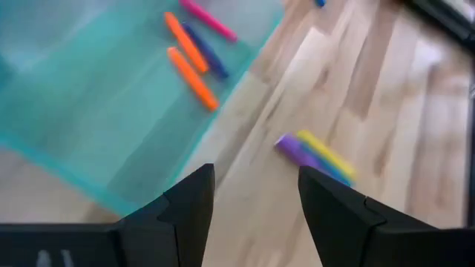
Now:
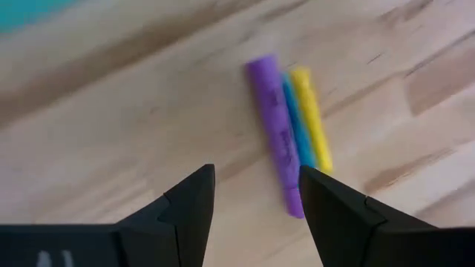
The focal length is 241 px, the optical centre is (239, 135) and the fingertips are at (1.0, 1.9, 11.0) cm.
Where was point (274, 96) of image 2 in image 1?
[300, 153]
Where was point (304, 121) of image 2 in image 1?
[322, 155]
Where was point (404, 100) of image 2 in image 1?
[354, 116]
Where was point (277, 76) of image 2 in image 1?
[294, 142]
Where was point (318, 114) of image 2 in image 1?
[324, 148]
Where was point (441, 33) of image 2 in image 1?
[343, 78]
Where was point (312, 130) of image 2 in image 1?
[329, 157]
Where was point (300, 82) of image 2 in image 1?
[305, 137]
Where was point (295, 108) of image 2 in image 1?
[313, 152]
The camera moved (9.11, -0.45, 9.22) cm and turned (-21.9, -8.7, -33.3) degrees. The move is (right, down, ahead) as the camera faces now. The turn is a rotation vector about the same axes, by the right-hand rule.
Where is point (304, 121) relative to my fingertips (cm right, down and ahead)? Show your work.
In image 1: (322, 155)
Lens distortion: small
Corrected for the turn = (322, 155) rotated by (21.9, 8.7, 33.3) degrees = (364, 122)
Disparity in x = 364 − 304 = 60 px
Pixels from centre = 364 − 239 = 125 px
Depth = (focal length × move right − pixels from centre × move ahead) / disparity = (241 × 9.11 − 125 × 9.22) / 60 = (2195.51 − 1152.5) / 60 = 1043.01 / 60 = 17.4 cm
Right of the camera = (x − centre x) × depth / focal length = (304 − 239) × 17.4 / 241 = 4.7 cm
Down from the camera = (y − centre y) × depth / focal length = (121 − 135) × 17.4 / 241 = -1.0 cm
From the fingertips = (right, down, depth) − fingertips = (4.7, -1.0, 17.4) − (1.0, 1.9, 11.0) = (3.7, -2.9, 6.4) cm
Between the fingers? no
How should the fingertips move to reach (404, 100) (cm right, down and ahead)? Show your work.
In image 1: (354, 116)
Lens distortion: small
Corrected for the turn = (354, 116) rotated by (21.9, 8.7, 33.3) degrees = (427, 107)
Disparity in x = 427 − 404 = 23 px
Pixels from centre = 427 − 239 = 188 px
Depth = (focal length × move right − pixels from centre × move ahead) / disparity = (241 × 9.11 − 188 × 9.22) / 23 = (2195.51 − 1733.36) / 23 = 462.15 / 23 = 20.1 cm
Right of the camera = (x − centre x) × depth / focal length = (404 − 239) × 20.1 / 241 = 13.8 cm
Down from the camera = (y − centre y) × depth / focal length = (100 − 135) × 20.1 / 241 = -2.9 cm
From the fingertips = (right, down, depth) − fingertips = (13.8, -2.9, 20.1) − (1.0, 1.9, 11.0) = (12.8, -4.8, 9.1) cm
Between the fingers? no
